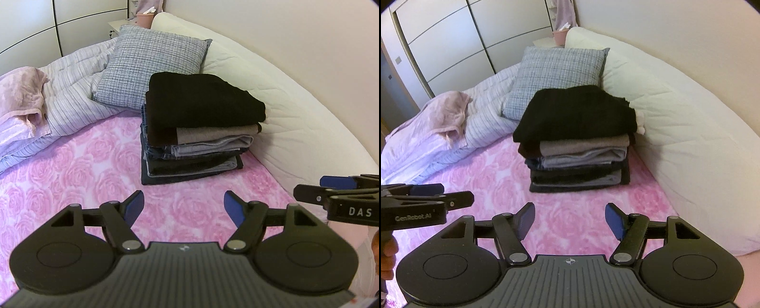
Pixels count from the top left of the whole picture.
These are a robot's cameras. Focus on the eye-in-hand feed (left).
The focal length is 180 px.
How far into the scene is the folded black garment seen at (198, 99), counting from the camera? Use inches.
15.8 inches
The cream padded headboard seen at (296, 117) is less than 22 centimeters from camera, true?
no
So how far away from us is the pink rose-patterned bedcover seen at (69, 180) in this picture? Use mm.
518 millimeters
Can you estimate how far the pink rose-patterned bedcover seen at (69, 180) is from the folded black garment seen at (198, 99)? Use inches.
19.6 inches
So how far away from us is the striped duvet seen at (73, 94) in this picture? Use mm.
598 millimeters
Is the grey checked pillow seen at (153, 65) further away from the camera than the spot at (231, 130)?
yes
